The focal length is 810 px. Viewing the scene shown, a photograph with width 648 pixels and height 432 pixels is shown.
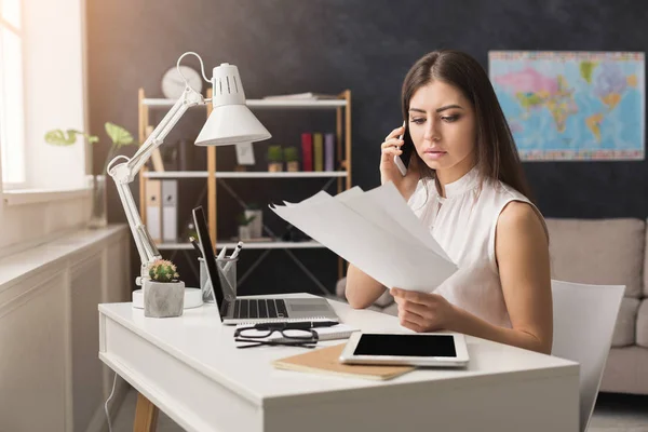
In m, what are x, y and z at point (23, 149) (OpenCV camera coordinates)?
(-1.44, -0.32, 3.88)

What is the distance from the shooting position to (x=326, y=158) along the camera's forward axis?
14.6 ft

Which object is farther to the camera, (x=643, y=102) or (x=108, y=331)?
(x=643, y=102)

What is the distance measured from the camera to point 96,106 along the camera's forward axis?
457cm

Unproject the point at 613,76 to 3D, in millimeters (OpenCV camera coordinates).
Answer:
(1765, -851, 4922)

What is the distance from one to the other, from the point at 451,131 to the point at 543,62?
3.31 meters

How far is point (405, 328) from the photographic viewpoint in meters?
1.67

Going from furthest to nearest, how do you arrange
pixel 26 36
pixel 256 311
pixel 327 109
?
pixel 327 109, pixel 26 36, pixel 256 311

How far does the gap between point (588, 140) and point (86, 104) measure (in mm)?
2943

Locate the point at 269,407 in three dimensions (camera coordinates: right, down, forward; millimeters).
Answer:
(-76, 267, 1126)

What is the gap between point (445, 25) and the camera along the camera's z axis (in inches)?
190

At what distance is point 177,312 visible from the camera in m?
1.87

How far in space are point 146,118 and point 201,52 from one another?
62cm

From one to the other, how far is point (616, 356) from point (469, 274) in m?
2.10

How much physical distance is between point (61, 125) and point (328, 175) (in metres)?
1.40

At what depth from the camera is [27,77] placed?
156 inches

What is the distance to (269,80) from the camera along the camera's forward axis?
4695 millimetres

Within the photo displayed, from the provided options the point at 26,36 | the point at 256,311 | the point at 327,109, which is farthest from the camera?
the point at 327,109

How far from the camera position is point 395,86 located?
4.82 meters

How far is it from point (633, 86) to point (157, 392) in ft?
13.6

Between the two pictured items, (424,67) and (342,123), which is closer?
(424,67)

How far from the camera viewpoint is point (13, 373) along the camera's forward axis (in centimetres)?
195

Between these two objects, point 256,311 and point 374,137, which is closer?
point 256,311
